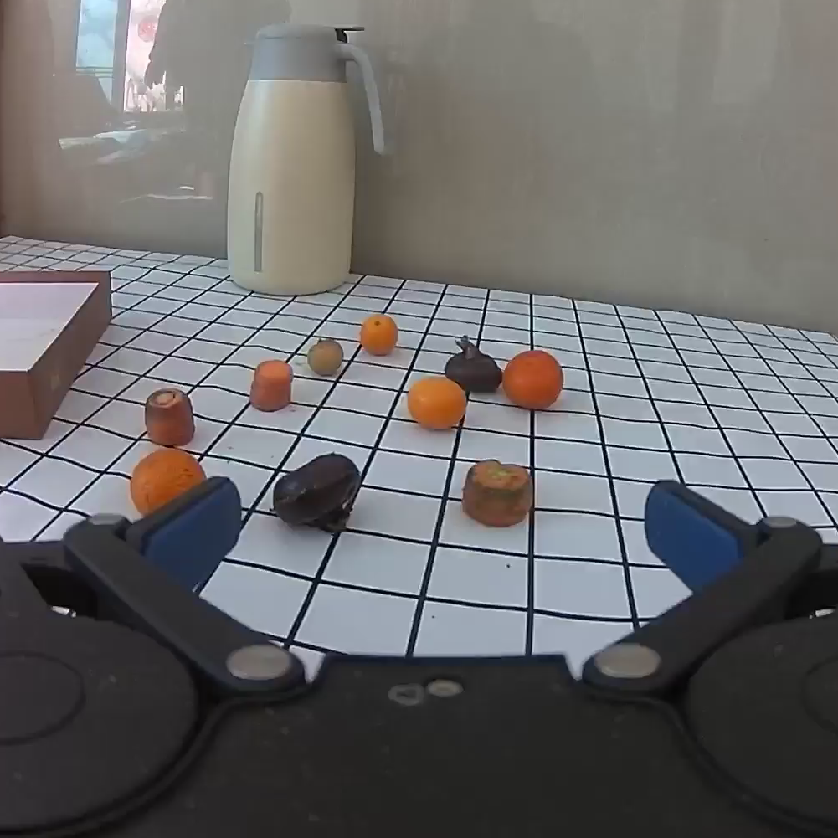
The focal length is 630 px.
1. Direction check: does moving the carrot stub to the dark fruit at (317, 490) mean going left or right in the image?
left
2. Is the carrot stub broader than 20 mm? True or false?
true
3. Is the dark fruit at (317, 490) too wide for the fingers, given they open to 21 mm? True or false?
true
